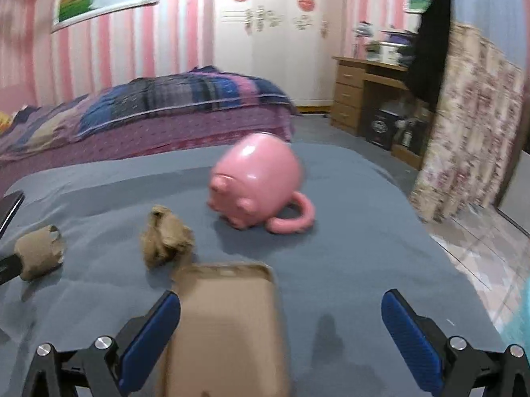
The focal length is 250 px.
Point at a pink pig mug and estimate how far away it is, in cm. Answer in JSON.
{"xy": [257, 177], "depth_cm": 20.5}
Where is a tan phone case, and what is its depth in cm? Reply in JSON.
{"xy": [224, 367], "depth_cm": 12.6}
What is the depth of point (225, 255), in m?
0.203
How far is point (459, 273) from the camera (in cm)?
18.9
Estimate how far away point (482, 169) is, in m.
0.984
